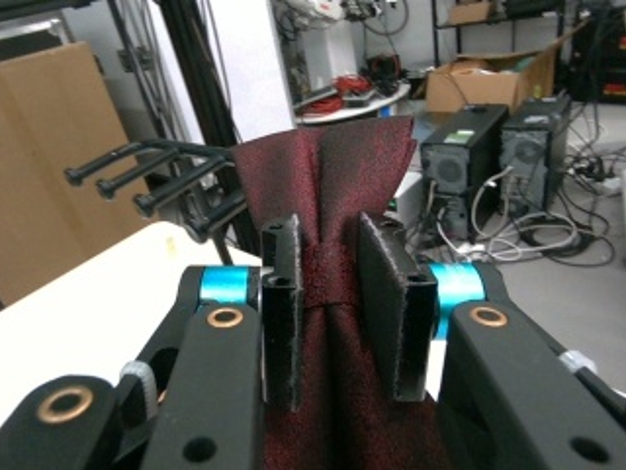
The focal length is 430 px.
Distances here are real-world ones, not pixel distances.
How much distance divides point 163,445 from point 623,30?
9.118 ft

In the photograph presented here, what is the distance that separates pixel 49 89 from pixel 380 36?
2500mm

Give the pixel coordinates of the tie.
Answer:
(331, 177)

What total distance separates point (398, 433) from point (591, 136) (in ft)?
7.89

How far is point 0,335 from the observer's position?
448mm

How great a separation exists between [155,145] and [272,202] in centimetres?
15.5

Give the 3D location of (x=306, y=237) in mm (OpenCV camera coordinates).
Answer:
(-2, 1, 119)

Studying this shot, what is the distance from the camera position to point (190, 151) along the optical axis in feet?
0.75

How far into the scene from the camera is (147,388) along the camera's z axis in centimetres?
6.6

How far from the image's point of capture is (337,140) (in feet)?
0.45

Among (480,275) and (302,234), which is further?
(302,234)

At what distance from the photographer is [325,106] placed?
2800 millimetres

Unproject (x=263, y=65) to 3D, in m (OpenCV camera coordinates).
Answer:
(-0.248, -0.835, 2.079)

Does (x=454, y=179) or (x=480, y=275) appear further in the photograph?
(x=454, y=179)

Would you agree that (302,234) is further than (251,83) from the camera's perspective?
No

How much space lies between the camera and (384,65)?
3.19 meters

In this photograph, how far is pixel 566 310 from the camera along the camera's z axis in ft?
3.97

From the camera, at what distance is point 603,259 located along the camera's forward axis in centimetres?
135.8
